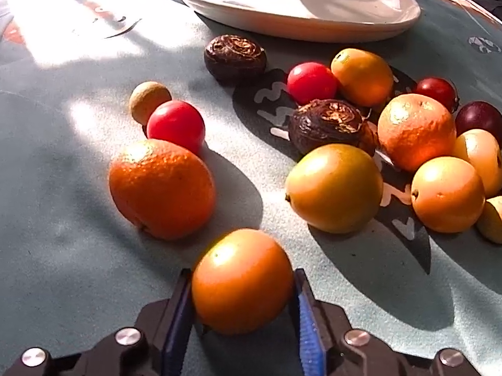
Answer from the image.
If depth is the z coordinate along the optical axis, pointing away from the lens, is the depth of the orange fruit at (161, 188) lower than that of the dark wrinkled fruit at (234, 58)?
Yes
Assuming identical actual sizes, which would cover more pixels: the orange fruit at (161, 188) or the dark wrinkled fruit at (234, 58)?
The orange fruit
